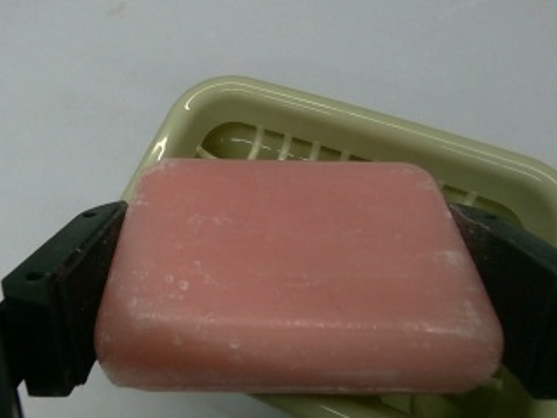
- closer one? pixel (x=483, y=164) / pixel (x=474, y=314)
- pixel (x=474, y=314)
- Taking depth into account, what's the distance between pixel (x=67, y=190) and the pale green soap dish at (x=371, y=122)?
- 0.117 metres
- I need to know which of pixel (x=37, y=175) and the pale green soap dish at (x=371, y=122) is farther from the camera.
- pixel (x=37, y=175)
- What is the depth separation between pixel (x=526, y=269) and pixel (x=72, y=114), the farther of the two?
- 0.086 metres
- Pixel (x=474, y=314) from pixel (x=483, y=164), distance?
- 0.056 metres
- Camera-to-pixel (x=67, y=190) range?
- 0.145 metres
- From where this photo was taken, how far away is pixel (x=282, y=35)?
- 0.169 metres
- What's the spatial distance between pixel (x=37, y=175) and pixel (x=72, y=114)?
- 0.031 metres
